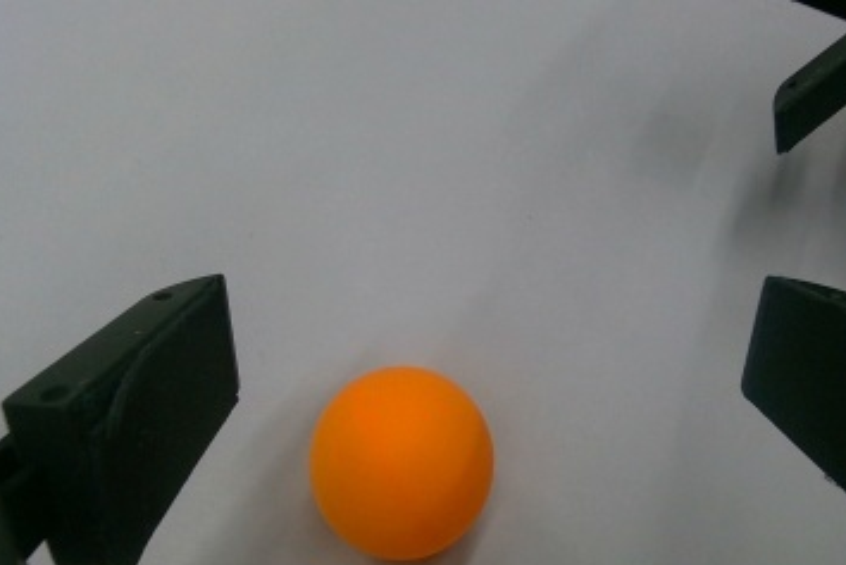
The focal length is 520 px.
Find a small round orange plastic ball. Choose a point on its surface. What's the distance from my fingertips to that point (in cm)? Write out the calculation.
Where the fingertips would meet: at (480, 295), depth ≈ 11.2 cm
Small round orange plastic ball: at (401, 446), depth ≈ 9.9 cm
Ahead = object depth - fingertip depth = 9.9 - 11.2 = -1.3 cm
Right of the fingertips ≈ -1.6 cm
Down from the fingertips ≈ 2.9 cm
Distance = sqrt(ahead^2 + right^2 + down^2) = sqrt((-1.3)^2 + (-1.6)^2 + 2.9^2) = 3.6 cm
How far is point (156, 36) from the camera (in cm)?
21.3
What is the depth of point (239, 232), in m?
0.166
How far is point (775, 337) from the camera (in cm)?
8.7
